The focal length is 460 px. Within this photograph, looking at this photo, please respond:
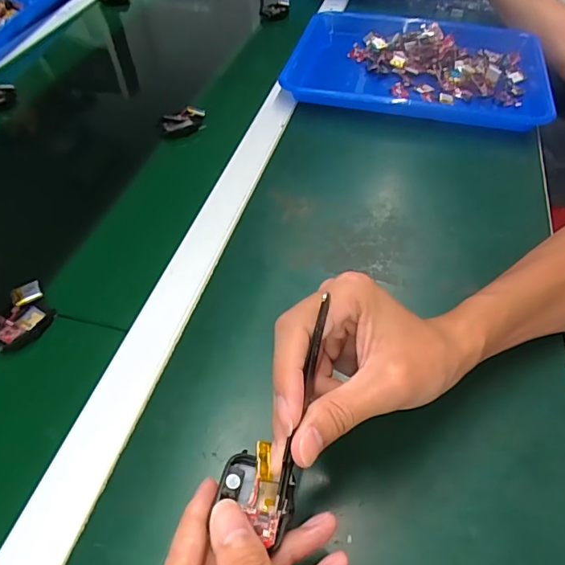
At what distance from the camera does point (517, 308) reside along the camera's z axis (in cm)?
30.1

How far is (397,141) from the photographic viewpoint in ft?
1.766

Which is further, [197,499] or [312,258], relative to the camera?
[312,258]

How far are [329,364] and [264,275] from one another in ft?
0.518

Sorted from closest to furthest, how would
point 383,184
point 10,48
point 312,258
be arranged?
point 312,258 → point 383,184 → point 10,48

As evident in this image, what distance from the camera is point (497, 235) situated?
0.426 m

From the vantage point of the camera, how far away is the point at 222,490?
0.235m

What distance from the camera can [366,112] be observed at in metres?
0.570

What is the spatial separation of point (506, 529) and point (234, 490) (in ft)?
0.556

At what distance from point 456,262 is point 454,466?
0.184 meters

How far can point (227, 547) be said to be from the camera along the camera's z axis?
0.206 meters

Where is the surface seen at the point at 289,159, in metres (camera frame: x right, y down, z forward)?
(0.009, -0.142, 0.523)

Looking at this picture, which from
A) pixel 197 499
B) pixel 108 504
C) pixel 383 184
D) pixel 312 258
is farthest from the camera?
pixel 383 184

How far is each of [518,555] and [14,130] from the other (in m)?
1.537

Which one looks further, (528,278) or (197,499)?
(528,278)

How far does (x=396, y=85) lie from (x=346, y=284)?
0.445 meters

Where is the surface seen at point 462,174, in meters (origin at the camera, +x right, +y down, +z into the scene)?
(0.200, -0.121, 0.497)

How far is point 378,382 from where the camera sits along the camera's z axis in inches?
9.14

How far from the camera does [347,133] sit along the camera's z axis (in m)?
0.557

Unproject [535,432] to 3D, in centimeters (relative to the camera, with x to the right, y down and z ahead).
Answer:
(17.3, 10.2, 30.7)

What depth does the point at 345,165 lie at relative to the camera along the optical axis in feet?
1.703

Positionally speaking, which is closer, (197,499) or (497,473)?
(197,499)

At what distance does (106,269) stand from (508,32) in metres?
0.686
